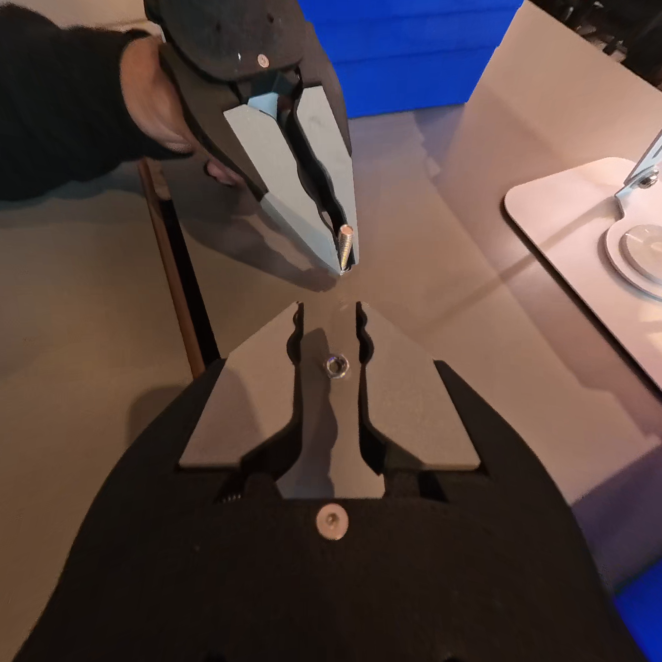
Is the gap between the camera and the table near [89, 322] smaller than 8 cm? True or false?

false

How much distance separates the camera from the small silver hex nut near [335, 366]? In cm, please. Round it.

19 cm

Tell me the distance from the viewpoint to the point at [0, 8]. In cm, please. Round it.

17 cm

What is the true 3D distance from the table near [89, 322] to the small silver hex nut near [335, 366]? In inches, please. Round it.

7 in

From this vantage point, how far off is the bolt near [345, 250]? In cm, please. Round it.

17 cm

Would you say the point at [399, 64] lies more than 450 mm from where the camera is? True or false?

false

